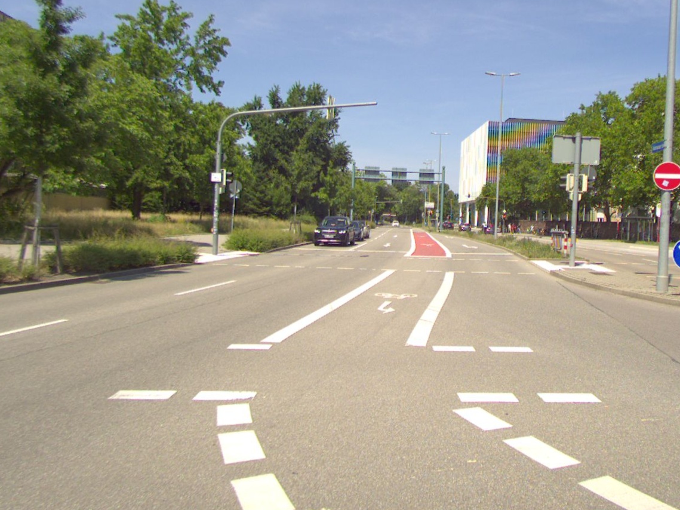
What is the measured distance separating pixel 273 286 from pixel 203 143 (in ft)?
98.4

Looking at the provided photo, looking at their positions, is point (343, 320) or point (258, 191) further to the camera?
point (258, 191)

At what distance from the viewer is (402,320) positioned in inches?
349

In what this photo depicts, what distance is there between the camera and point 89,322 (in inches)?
345

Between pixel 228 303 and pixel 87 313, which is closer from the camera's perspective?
pixel 87 313

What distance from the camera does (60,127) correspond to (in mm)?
13671

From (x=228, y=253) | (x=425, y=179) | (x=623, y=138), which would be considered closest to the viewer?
(x=228, y=253)

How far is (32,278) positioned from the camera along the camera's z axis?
13.2 meters

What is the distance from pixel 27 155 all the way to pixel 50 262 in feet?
9.30

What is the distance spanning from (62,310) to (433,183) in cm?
6245

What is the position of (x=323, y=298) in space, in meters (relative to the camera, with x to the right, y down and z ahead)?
(-0.29, 0.80, 11.49)

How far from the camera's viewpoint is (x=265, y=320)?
350 inches

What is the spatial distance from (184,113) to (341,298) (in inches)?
1109

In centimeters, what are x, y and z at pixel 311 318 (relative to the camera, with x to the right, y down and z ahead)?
(-42, 91, 914)

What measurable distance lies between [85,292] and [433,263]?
1223 cm

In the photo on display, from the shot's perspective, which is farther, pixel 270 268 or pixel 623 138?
pixel 623 138

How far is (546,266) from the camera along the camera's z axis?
19.4 m

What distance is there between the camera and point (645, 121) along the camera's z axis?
62.2 meters

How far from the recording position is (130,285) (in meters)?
13.4

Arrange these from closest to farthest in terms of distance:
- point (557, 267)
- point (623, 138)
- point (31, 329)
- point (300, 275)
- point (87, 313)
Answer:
point (31, 329), point (87, 313), point (300, 275), point (557, 267), point (623, 138)

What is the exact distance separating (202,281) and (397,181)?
5702 centimetres

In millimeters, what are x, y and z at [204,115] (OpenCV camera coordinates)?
(-8302, -8346, 37208)

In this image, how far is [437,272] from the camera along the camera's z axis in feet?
57.3
